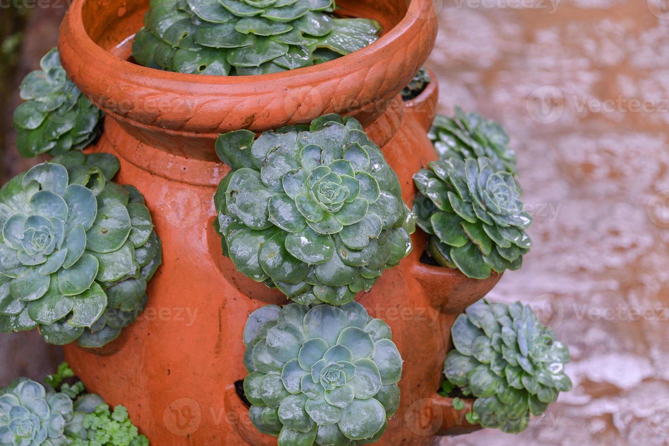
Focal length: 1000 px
I'd like the distance from the camera to the point at <277, 27>.
Somewhere near 0.722m.
camera to the clump of succulents at <310, 209> distance pls
Depth: 0.648m.
Let me know the depth of the point at <342, 377>.
The point at <342, 377> sits about 0.678m away.
What's the depth to the point at <87, 309>?
Maybe 0.702m.
Say the depth of the point at <271, 357>.
Roughly 0.690m.
